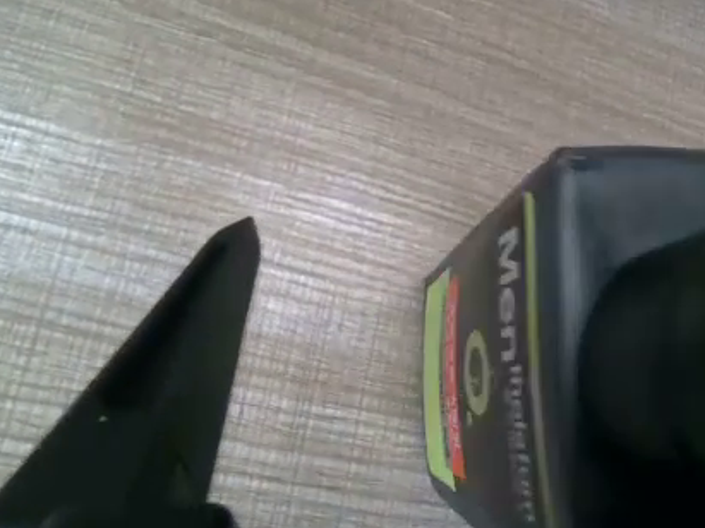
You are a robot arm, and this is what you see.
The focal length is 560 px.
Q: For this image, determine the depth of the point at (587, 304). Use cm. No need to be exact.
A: About 8 cm.
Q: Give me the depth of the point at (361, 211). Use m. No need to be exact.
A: About 0.17 m.
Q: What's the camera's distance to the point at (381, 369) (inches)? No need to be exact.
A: About 7 in.
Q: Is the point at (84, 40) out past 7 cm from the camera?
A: Yep.
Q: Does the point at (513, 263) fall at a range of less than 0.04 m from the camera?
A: Nope.
